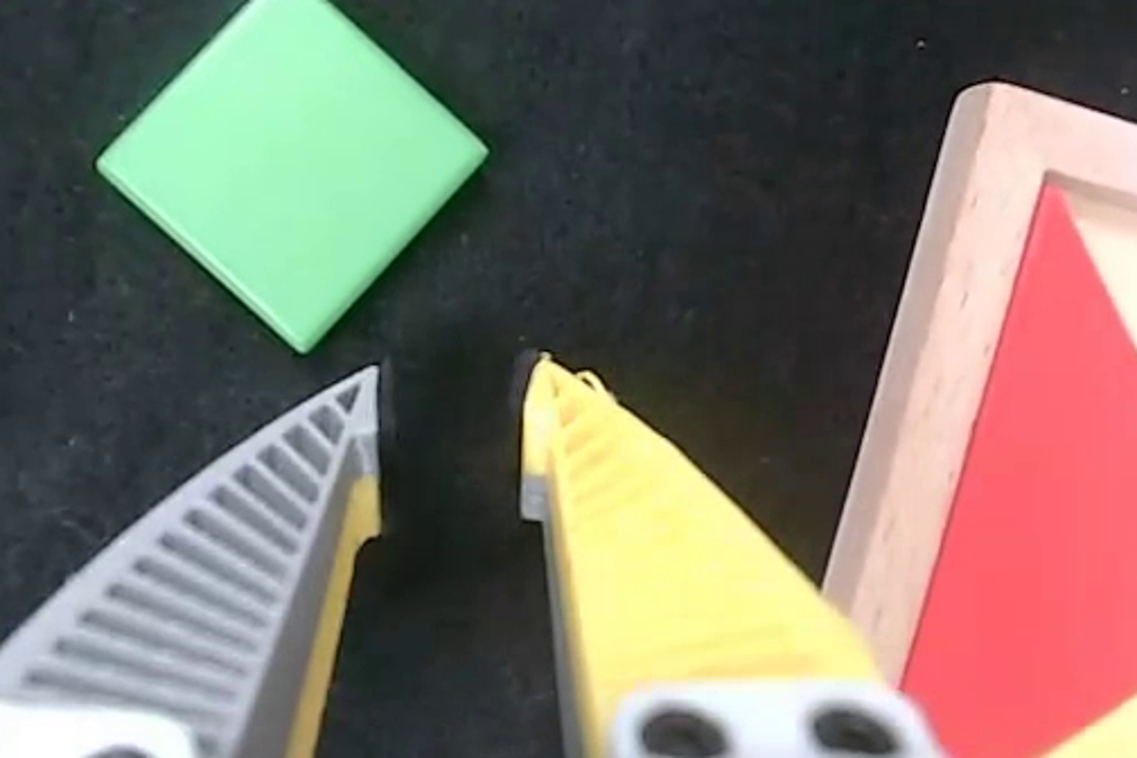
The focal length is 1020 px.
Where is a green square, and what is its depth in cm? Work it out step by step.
Pixel: (289, 156)
Edge pixels: (190, 64), (396, 253)
Span in pixels = √((396 − 190)² + (253 − 64)²) = 280 px
Physical span ≈ 3.4 cm
Distance = focal length × physical span ÷ span in pixels = 1020 × 3.4 ÷ 280 = 12.4 cm
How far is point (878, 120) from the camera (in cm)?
14.6
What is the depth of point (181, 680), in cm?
8.0
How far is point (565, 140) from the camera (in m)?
0.14
